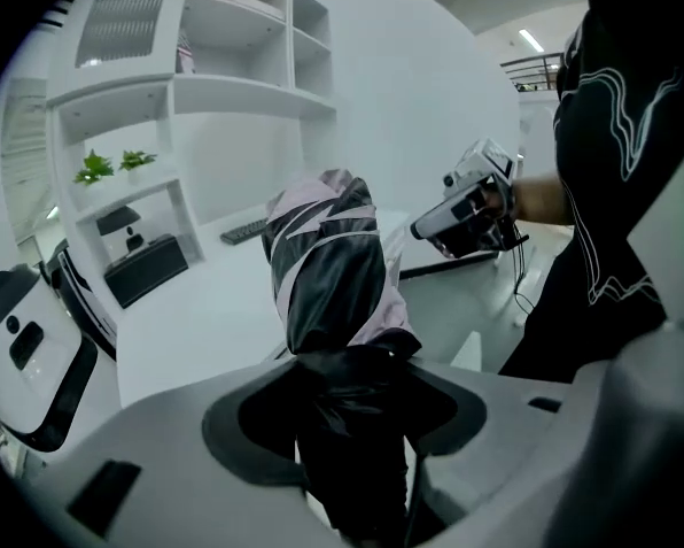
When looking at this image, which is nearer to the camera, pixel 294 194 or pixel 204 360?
pixel 294 194

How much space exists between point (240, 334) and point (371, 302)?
218 millimetres

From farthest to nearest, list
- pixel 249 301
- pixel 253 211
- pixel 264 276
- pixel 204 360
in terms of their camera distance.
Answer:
1. pixel 253 211
2. pixel 264 276
3. pixel 249 301
4. pixel 204 360

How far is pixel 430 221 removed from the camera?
0.191 metres

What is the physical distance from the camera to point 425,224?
7.65 inches

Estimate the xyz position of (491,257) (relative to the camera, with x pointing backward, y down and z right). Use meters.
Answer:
(-1.906, -0.220, 2.022)

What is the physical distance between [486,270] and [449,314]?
3.347 ft

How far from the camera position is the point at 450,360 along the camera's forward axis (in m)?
0.977

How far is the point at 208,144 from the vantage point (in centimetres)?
49.8

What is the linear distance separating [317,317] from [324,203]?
72mm

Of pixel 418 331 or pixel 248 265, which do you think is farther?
pixel 418 331

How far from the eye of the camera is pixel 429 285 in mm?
1564

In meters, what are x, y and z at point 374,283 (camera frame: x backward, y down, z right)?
(-0.100, 0.005, 0.019)

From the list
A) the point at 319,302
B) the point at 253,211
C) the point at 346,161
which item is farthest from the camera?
the point at 346,161

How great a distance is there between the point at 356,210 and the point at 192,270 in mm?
489

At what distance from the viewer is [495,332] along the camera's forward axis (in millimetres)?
1084

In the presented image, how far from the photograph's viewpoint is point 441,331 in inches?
45.57

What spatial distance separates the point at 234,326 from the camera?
23.5 centimetres

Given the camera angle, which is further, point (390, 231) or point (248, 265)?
point (390, 231)

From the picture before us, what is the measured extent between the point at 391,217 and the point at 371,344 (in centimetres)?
71.5

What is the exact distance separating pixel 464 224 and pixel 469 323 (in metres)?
1.383

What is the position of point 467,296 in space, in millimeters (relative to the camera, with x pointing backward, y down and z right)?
(-1410, 215, 1179)

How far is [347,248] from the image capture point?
99 millimetres
